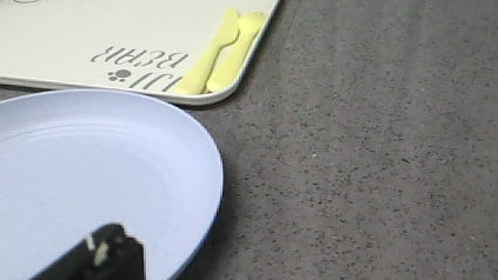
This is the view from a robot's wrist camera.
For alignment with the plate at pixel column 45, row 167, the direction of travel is left.
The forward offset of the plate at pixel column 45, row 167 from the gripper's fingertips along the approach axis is 11 in.
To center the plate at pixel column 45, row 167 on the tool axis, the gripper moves 8 in to the left and 5 in down.
